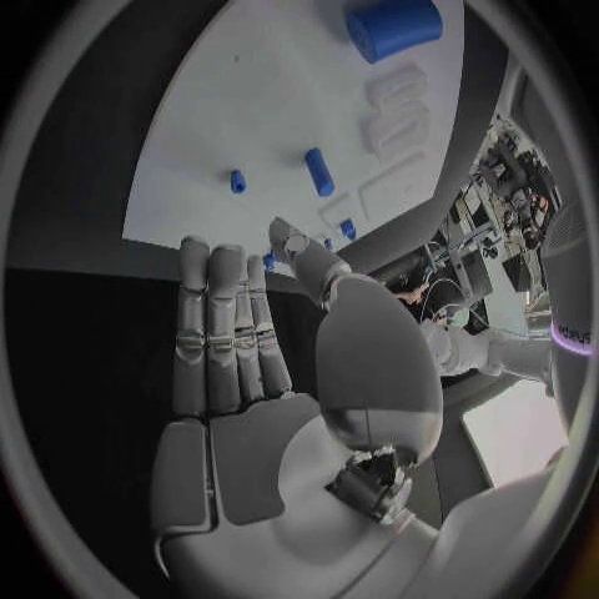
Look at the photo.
How far from the camera would you say the point at (374, 265) is? In m, please. No need to be exact. Tell me briefly. The estimated depth of the point at (374, 265) from the camera is 0.67 meters.
Guess how far the point at (362, 241) is from the lens. In m, please. No need to be exact. Tell me briefly. The point at (362, 241) appears at a camera distance of 0.40 meters.
What's the distance to the point at (195, 221) from the camera position? In m, please. No need to be exact. Tell me briefly. Seen from the camera, the point at (195, 221) lies at a depth of 0.18 meters.
Where along the depth axis is the point at (182, 190), counting from the camera? In m, please. No need to be exact. Tell me briefly. The depth of the point at (182, 190) is 0.13 meters.
From the camera, how far is the point at (353, 187)? In m, please. No need to be exact. Tell me briefly. The point at (353, 187) appears at a camera distance of 0.21 meters.
